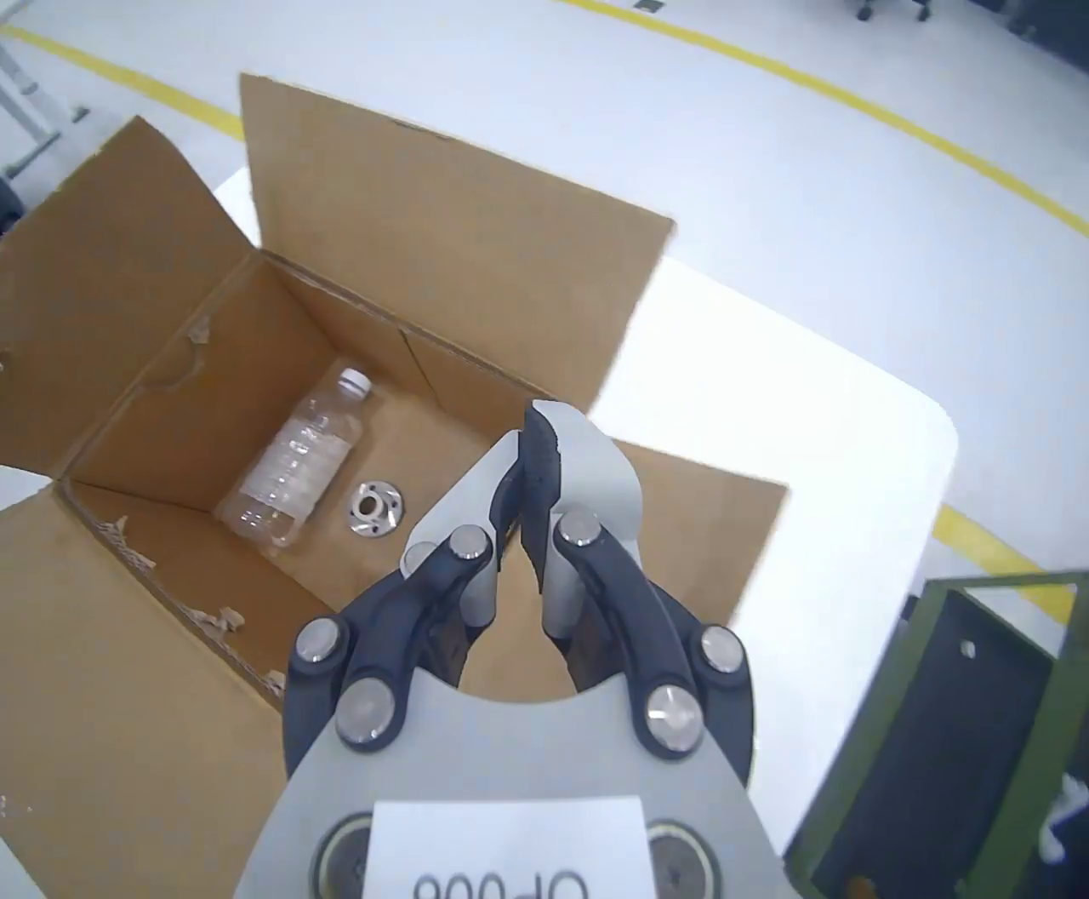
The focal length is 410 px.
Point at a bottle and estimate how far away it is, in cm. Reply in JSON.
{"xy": [285, 485], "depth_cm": 37.7}
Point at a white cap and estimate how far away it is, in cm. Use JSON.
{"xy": [353, 379], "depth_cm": 40.9}
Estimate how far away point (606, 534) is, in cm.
8.6
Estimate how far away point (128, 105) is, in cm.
163.8
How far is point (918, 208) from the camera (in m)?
1.290
